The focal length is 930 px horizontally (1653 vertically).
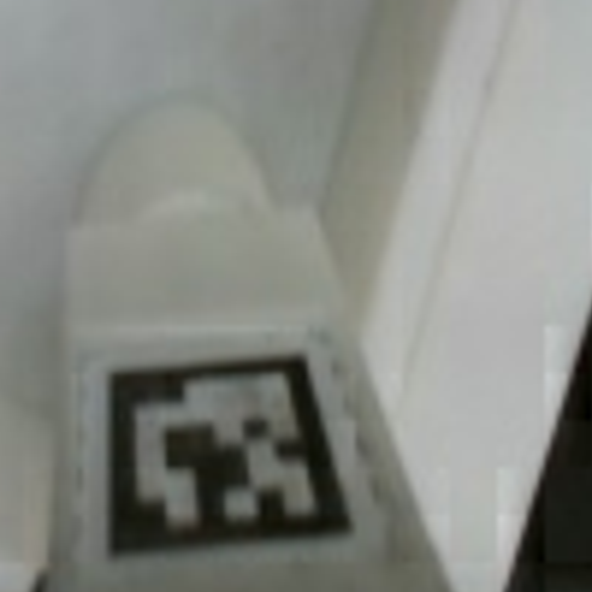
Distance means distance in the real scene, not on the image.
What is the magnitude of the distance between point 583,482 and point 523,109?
0.058 metres

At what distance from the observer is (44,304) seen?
0.140 meters

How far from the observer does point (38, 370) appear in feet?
0.465

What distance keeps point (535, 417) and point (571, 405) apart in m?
0.036

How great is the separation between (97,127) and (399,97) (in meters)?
0.044

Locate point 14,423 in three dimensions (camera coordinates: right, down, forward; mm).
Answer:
(-42, 11, 138)

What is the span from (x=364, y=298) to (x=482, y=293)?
0.015 m

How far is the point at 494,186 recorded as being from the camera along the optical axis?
0.123 m

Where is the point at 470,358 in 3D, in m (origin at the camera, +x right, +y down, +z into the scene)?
(0.023, 0.004, 0.127)

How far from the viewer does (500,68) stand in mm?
120

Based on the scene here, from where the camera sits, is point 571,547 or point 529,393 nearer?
point 529,393

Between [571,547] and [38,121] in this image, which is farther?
[571,547]

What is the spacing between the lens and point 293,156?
5.64 inches

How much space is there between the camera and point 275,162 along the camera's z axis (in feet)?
0.469

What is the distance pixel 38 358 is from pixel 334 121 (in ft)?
0.164

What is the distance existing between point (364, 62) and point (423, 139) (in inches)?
0.94

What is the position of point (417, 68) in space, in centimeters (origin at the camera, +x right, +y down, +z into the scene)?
(1.6, -1.7, 12.3)

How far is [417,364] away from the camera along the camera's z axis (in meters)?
0.126

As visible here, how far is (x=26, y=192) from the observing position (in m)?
0.136

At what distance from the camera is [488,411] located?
0.423ft
